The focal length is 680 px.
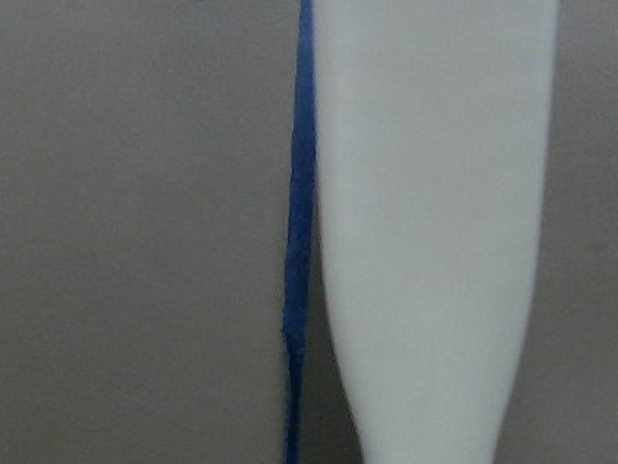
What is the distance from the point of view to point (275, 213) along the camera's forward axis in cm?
27.2

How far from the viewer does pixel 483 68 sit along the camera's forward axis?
12.8 centimetres

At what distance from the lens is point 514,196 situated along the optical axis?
13.1 centimetres

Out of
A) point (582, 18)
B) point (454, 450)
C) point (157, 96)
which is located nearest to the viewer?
point (454, 450)

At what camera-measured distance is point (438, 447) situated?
123 mm

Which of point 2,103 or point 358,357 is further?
point 2,103

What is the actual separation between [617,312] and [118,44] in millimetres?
224

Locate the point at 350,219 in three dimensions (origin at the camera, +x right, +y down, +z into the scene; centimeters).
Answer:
(0.8, -0.2, 13.0)

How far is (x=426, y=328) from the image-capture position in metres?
0.126

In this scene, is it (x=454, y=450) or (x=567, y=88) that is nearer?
(x=454, y=450)

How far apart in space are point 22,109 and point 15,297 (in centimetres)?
7.7

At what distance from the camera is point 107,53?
0.910 ft

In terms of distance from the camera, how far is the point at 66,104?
281 mm

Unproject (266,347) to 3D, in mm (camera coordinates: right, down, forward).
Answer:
(-17, 46, 276)

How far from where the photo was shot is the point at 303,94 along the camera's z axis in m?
0.268

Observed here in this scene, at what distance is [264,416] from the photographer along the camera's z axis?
277 millimetres

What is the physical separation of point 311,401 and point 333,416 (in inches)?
0.41

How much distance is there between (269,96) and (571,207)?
4.98 inches

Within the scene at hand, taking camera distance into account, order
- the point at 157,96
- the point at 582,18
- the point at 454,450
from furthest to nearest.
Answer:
the point at 157,96, the point at 582,18, the point at 454,450

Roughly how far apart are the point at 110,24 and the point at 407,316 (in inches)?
8.07

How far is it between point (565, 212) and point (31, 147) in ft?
0.706

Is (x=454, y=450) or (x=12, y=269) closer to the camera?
(x=454, y=450)

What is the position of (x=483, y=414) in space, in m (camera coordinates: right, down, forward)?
(0.032, 0.034, 0.125)
